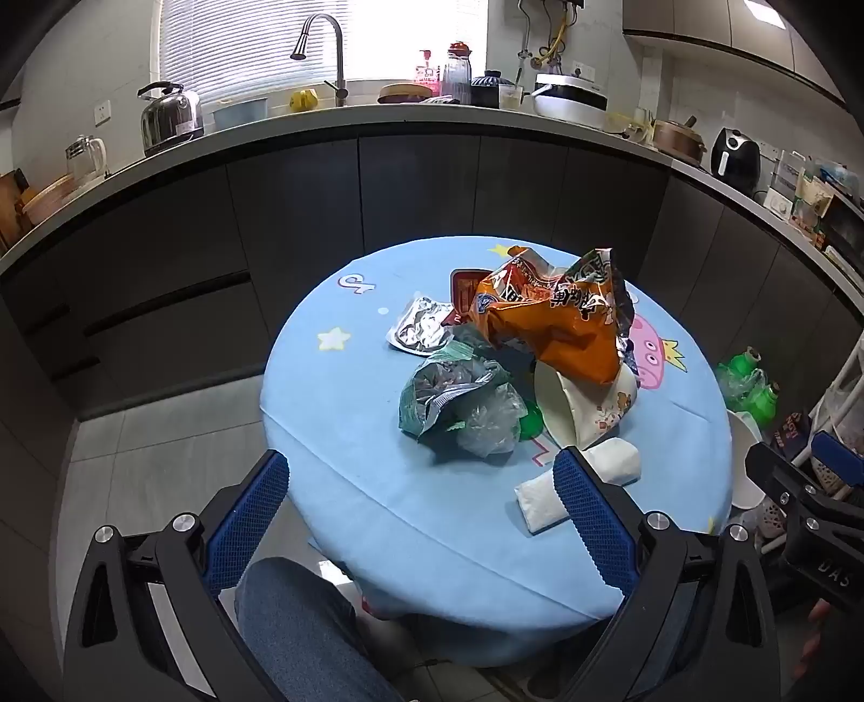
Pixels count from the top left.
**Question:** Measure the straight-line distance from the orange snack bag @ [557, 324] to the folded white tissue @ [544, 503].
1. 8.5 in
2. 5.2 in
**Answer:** 2. 5.2 in

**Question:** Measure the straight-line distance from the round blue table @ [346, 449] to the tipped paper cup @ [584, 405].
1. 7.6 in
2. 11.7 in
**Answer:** 1. 7.6 in

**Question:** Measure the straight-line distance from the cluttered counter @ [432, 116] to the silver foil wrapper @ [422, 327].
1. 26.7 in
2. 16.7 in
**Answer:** 1. 26.7 in

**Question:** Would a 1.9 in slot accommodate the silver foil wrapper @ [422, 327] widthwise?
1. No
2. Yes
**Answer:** 1. No

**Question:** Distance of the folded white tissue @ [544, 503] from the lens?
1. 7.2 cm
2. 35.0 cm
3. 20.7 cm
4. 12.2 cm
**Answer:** 3. 20.7 cm

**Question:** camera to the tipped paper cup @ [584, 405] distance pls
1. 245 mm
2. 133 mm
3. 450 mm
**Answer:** 1. 245 mm

